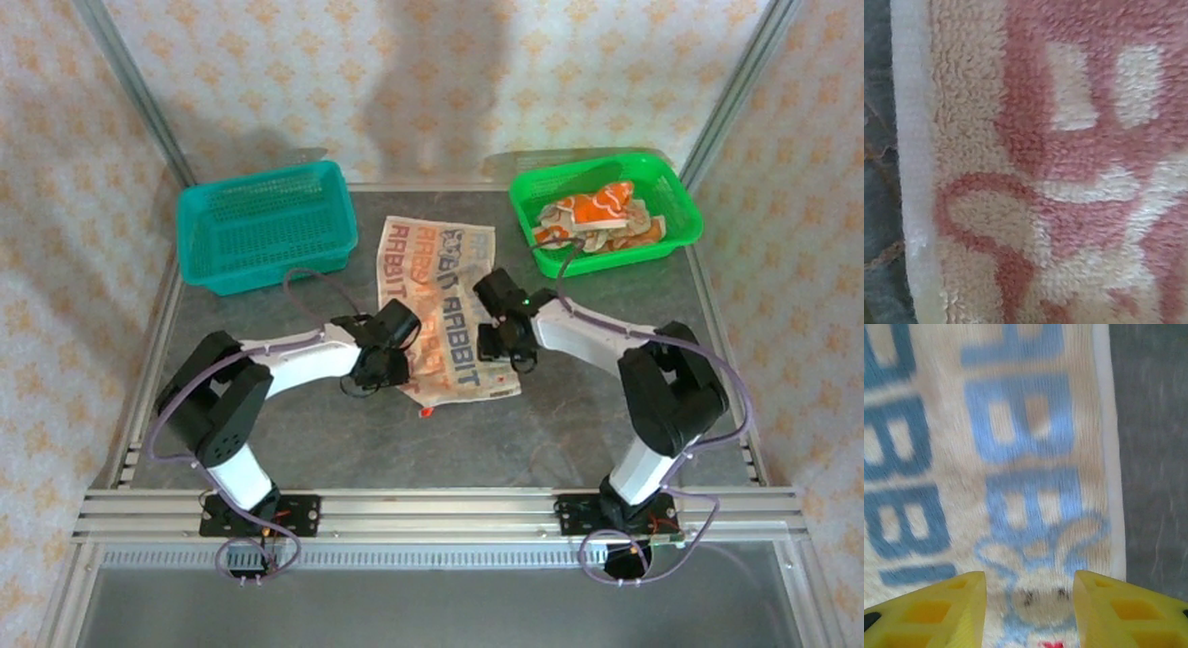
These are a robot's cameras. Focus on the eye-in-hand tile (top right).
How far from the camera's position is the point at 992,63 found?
83mm

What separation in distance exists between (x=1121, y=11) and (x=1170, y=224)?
0.140 ft

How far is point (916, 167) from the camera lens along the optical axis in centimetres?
8.2

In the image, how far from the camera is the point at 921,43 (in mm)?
79

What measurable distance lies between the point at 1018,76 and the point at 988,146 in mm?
14

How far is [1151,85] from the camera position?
90 millimetres

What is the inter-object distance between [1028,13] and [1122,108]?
2.5 cm

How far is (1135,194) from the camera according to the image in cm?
9.2

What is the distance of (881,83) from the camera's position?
0.262ft

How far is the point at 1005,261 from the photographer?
8.8 centimetres

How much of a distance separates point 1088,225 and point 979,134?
2.8 cm

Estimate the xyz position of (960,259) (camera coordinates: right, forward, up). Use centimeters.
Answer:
(-1.3, 8.6, -1.9)

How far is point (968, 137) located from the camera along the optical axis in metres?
0.083

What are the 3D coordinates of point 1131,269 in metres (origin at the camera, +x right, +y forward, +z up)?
(0.021, 0.095, -0.022)

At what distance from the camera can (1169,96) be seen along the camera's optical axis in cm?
9.1

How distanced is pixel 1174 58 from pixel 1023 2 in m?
0.030

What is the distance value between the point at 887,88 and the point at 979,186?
0.081 feet

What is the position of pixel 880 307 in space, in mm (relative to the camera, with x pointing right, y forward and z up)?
(-29, 87, -29)
